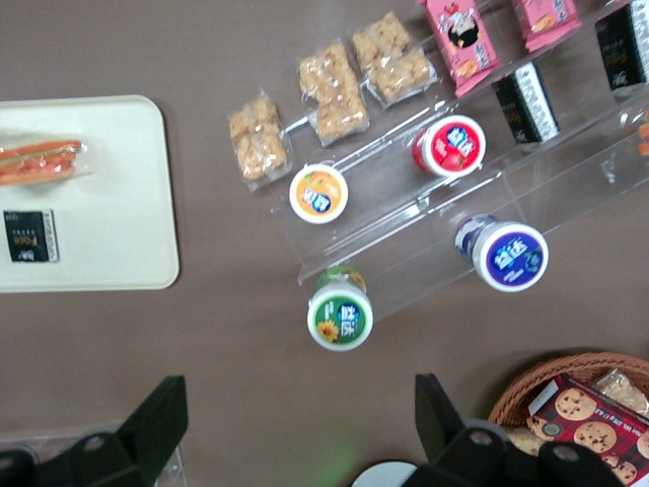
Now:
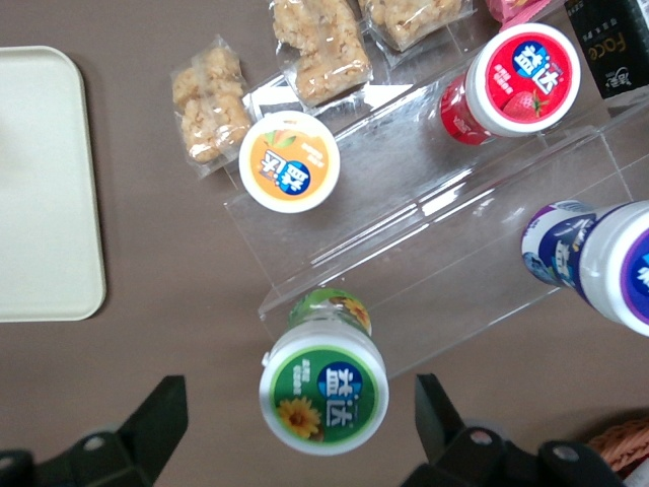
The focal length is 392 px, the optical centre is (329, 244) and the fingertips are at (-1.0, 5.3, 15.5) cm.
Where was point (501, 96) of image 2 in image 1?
[440, 156]
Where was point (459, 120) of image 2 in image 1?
[422, 161]
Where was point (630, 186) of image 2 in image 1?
[521, 207]
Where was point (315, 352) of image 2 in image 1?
[336, 298]
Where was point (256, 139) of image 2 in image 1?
[299, 180]
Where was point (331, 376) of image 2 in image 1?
[343, 310]
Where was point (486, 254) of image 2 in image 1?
[435, 246]
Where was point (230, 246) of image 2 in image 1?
[269, 236]
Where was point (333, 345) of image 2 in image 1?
[345, 294]
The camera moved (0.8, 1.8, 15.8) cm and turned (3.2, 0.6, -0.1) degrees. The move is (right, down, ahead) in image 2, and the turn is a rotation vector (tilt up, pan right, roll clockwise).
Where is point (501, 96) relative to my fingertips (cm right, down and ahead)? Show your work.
Match in image 1: (440, 156)
Lens distortion: small
Corrected for the turn = (440, 156) rotated by (-3.2, -0.6, 0.1) degrees = (435, 179)
Parallax in y = 179 − 96 = 83 px
Pixels from centre = 179 − 244 = -65 px
Depth = (focal length × move down − pixels from centre × move ahead) ÷ parallax = (392 × 1.8 − (-65) × 15.8) ÷ 83 = (705.6 − (-1027)) ÷ 83 = 1732.6 ÷ 83 = 20.9 cm
Right of the camera = (x − centre x) × depth ÷ focal length = (501 − 329) × 20.9 ÷ 392 = 9.2 cm
Down from the camera = (y − centre y) × depth ÷ focal length = (96 − 244) × 20.9 ÷ 392 = -7.9 cm
Offset = (right, down, depth) − fingertips = (9.2, -7.9, 20.9) − (-1.0, 5.3, 15.5) = (10.2, -13.2, 5.4) cm
Between the fingers? no
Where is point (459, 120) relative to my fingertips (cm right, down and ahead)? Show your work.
Match in image 1: (422, 161)
Lens distortion: small
Corrected for the turn = (422, 161) rotated by (-3.2, -0.6, 0.1) degrees = (417, 184)
Parallax in y = 184 − 120 = 64 px
Pixels from centre = 184 − 244 = -60 px
Depth = (focal length × move down − pixels from centre × move ahead) ÷ parallax = (392 × 1.8 − (-60) × 15.8) ÷ 64 = (705.6 − (-948)) ÷ 64 = 1653.6 ÷ 64 = 25.8 cm
Right of the camera = (x − centre x) × depth ÷ focal length = (459 − 329) × 25.8 ÷ 392 = 8.6 cm
Down from the camera = (y − centre y) × depth ÷ focal length = (120 − 244) × 25.8 ÷ 392 = -8.2 cm
Offset = (right, down, depth) − fingertips = (8.6, -8.2, 25.8) − (-1.0, 5.3, 15.5) = (9.6, -13.5, 10.3) cm
Between the fingers? no
